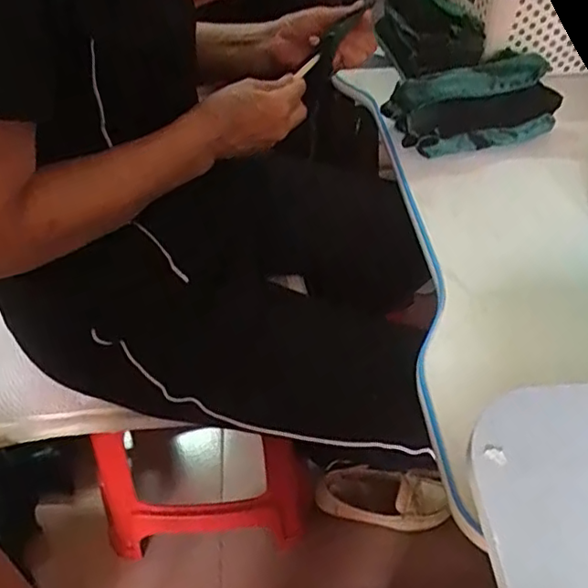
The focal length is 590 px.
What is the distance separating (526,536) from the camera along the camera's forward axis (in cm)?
28.3

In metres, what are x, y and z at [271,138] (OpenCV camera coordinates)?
(-0.021, -0.148, 0.563)

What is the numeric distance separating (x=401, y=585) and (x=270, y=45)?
78.2 cm

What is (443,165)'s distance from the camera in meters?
0.631

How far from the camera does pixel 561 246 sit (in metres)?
0.544

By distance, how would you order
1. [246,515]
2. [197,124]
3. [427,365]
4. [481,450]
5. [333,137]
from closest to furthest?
[481,450] → [427,365] → [197,124] → [246,515] → [333,137]

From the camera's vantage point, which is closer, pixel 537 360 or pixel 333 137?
pixel 537 360

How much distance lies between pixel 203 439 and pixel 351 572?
0.347 meters

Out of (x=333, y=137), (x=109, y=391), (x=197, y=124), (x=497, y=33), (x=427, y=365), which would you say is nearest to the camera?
(x=427, y=365)

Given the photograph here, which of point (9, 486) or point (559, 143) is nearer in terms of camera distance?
point (559, 143)

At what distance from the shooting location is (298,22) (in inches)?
24.73

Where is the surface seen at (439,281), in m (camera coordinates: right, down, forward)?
(0.122, -0.010, 0.499)

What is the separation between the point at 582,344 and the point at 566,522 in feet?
0.686

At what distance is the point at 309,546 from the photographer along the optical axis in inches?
37.56

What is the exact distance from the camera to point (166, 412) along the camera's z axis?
649mm

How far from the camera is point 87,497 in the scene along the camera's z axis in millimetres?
1022

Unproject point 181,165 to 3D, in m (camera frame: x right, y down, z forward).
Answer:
(-0.102, -0.116, 0.538)

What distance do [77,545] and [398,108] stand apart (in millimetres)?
814

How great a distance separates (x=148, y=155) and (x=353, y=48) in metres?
0.245

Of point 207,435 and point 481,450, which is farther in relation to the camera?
point 207,435

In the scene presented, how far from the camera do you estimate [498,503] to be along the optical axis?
0.291 meters

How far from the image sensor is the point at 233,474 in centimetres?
109.4

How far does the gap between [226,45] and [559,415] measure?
540 millimetres
